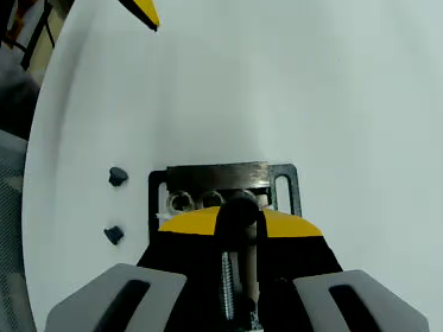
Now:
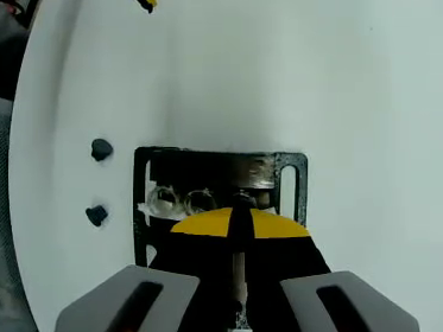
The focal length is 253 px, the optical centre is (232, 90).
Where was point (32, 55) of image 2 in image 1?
[43, 95]
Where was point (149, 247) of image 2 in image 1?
hidden
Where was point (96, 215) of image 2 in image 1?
[114, 234]
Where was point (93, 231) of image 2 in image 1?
[110, 250]
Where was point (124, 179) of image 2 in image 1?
[138, 201]
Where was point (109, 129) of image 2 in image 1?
[119, 156]
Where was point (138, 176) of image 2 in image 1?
[152, 198]
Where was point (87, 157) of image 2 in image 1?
[102, 183]
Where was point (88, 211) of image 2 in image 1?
[106, 231]
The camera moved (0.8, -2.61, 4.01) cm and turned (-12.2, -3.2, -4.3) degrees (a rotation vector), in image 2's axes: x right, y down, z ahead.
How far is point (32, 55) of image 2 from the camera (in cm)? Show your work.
In image 1: (43, 95)
Lens distortion: too large to triangulate
Depth ≈ 23.1 cm
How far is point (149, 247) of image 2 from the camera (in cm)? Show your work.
In image 1: hidden, so can't triangulate
Depth ≈ 17.3 cm
